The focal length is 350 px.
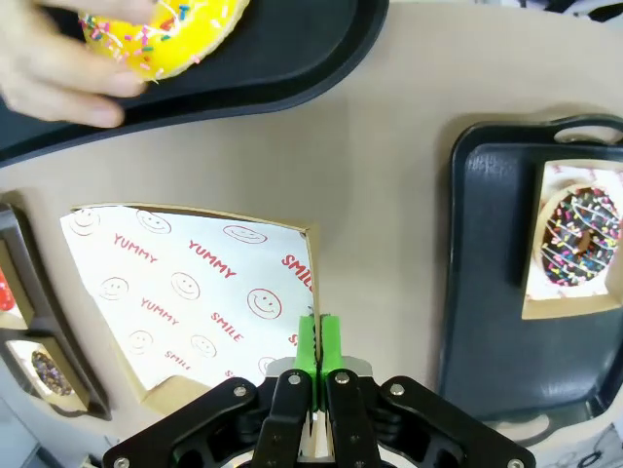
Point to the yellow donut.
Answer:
(166, 35)

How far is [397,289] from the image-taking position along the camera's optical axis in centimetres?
32.9

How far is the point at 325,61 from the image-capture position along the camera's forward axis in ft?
0.800

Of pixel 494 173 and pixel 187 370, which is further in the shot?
pixel 494 173

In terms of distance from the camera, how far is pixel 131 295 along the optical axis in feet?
0.534

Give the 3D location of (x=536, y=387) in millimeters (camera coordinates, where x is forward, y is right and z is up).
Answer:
(356, 284, -183)

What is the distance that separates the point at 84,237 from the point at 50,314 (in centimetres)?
37.2

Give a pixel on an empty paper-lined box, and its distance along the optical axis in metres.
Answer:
(195,292), 0.153 metres

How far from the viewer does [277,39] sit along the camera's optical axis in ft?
0.787

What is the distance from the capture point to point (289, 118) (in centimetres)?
27.9

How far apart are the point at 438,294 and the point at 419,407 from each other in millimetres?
256

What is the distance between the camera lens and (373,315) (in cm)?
34.5

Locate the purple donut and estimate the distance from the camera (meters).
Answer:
(580, 239), 0.239 meters

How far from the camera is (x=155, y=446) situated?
0.071 metres

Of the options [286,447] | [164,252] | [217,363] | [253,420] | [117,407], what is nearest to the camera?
[286,447]

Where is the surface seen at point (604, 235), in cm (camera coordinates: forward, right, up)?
(23.6, 25.9, 0.6)

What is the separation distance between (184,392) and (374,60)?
0.270m

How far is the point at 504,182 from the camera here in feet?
0.888

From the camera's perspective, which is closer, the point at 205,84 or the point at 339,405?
the point at 339,405

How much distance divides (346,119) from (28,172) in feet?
1.251
